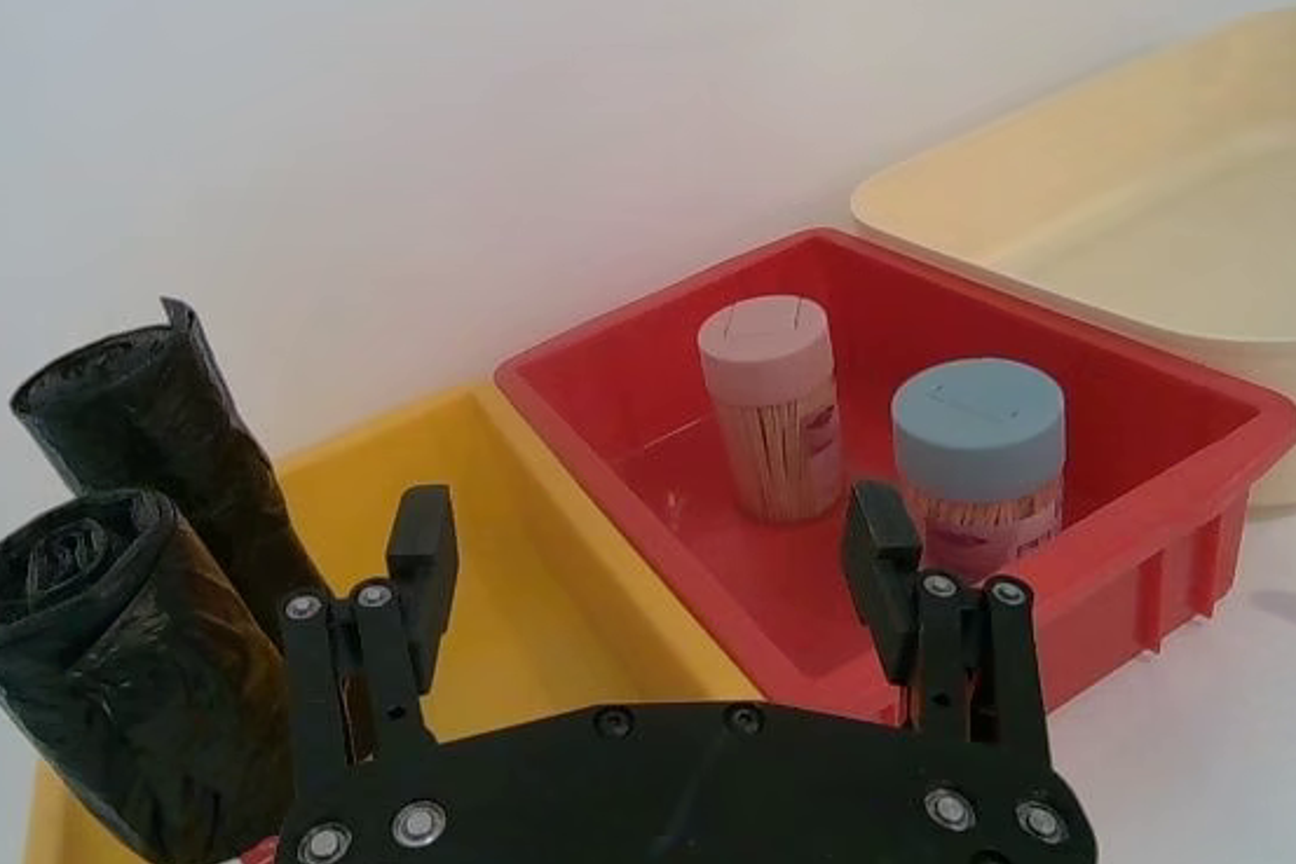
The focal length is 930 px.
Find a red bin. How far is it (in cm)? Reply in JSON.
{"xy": [1116, 565], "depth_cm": 24.0}
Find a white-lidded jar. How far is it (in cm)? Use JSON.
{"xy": [774, 406], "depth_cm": 34.7}
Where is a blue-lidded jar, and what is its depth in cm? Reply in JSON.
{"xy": [976, 460], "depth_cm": 26.4}
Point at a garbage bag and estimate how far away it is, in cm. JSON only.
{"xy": [130, 682], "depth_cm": 16.3}
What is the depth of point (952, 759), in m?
0.108
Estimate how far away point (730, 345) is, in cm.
34.9
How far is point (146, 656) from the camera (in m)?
0.164
